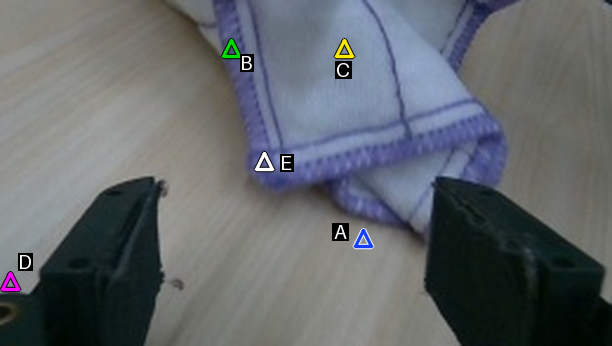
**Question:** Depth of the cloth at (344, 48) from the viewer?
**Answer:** 149 millimetres.

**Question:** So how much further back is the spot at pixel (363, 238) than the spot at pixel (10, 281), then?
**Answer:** The spot at pixel (363, 238) sits 45 millimetres further back.

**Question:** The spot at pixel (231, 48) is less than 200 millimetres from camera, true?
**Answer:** Yes

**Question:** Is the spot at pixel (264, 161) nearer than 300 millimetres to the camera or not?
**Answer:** Yes

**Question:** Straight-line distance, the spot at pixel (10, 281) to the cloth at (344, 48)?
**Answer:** I get 106 millimetres.

